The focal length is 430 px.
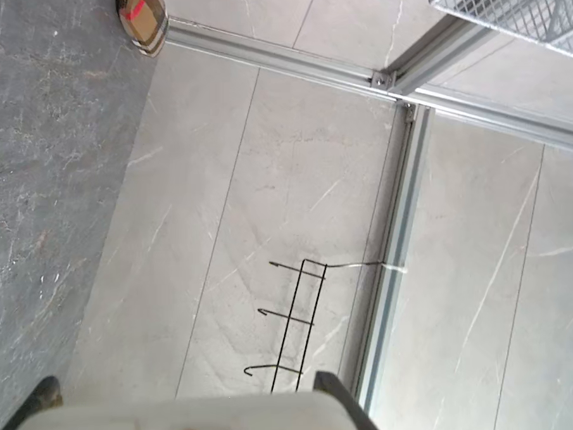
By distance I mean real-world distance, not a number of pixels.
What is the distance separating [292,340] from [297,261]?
0.125 m

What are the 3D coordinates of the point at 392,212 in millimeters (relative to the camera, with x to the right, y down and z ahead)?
(172, -9, 794)

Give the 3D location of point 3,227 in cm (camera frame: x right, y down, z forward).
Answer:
(-23.8, 1.2, 32.1)

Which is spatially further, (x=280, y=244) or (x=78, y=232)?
(x=280, y=244)

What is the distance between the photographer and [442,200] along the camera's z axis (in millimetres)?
822

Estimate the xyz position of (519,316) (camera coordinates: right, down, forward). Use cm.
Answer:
(37.1, 15.1, 84.1)

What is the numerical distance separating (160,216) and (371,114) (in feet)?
1.379

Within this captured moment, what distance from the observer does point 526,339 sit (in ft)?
2.762

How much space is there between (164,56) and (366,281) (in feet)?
1.712

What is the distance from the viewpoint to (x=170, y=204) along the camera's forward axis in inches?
29.60

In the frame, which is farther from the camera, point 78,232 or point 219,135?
point 219,135

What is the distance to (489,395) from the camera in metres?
0.830

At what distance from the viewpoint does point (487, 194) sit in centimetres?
83.6

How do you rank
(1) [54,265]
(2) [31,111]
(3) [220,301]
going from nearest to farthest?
(2) [31,111]
(1) [54,265]
(3) [220,301]

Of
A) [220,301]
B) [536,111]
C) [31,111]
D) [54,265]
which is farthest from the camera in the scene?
[536,111]

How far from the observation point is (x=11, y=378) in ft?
1.409

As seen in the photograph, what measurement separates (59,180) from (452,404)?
28.19 inches

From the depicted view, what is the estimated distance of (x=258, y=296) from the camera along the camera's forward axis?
77.3 cm

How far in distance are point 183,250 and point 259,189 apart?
171 millimetres

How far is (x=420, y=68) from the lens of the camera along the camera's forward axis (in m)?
0.668

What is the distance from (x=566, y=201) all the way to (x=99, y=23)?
0.818 m

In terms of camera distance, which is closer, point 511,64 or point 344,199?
point 511,64

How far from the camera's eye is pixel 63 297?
1.743 ft
